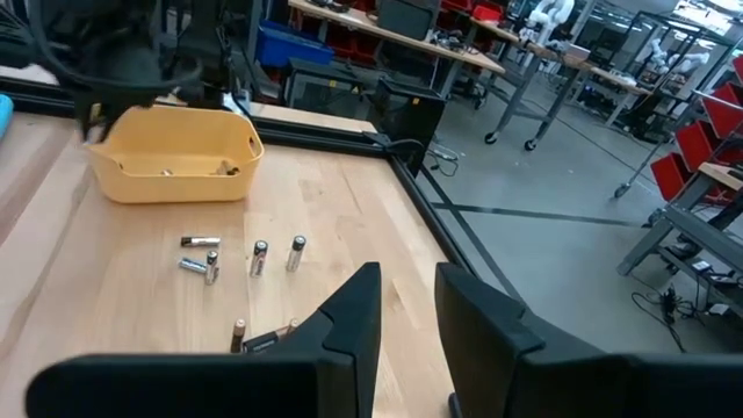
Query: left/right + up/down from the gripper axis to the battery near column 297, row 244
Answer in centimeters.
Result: left 9.9 centimeters / down 13.2 centimeters
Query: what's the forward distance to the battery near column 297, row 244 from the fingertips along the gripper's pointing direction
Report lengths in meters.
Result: around 0.297 meters
